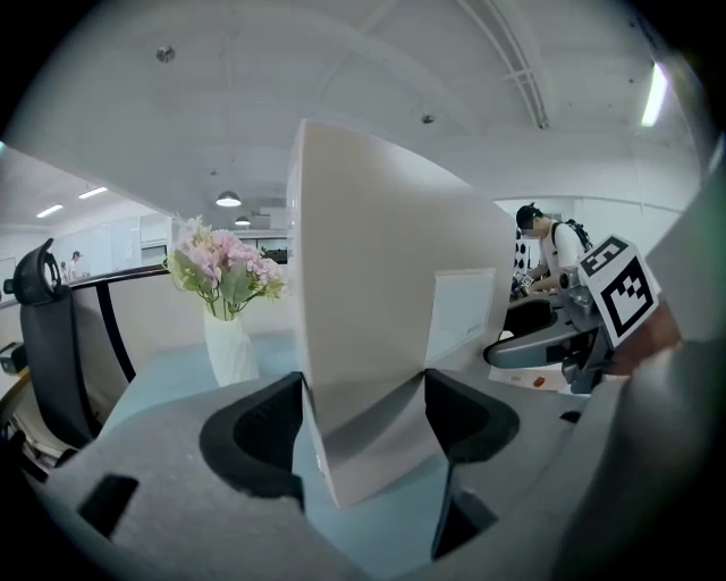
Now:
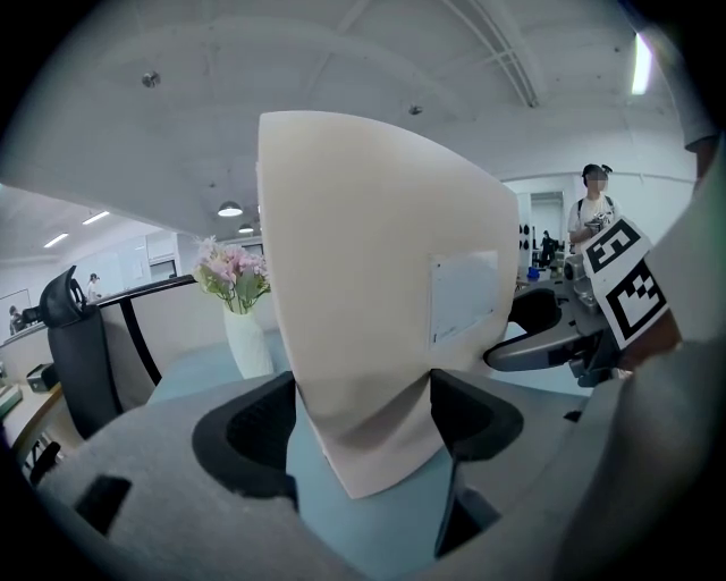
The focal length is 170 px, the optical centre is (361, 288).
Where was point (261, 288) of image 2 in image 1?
[253, 290]
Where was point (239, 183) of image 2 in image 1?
[242, 174]
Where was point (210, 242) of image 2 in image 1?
[195, 223]
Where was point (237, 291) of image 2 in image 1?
[222, 290]
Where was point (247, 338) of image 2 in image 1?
[231, 351]
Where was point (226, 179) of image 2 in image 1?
[228, 169]
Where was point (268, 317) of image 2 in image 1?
[257, 319]
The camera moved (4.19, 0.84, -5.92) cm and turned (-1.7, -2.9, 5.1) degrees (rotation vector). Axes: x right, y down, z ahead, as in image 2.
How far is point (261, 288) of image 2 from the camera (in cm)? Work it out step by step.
In image 1: (253, 290)
Lens distortion: too large to triangulate
Depth: about 28.1 cm
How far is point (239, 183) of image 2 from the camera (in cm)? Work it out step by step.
In image 1: (242, 174)
Lens distortion: too large to triangulate
Depth: about 356.8 cm
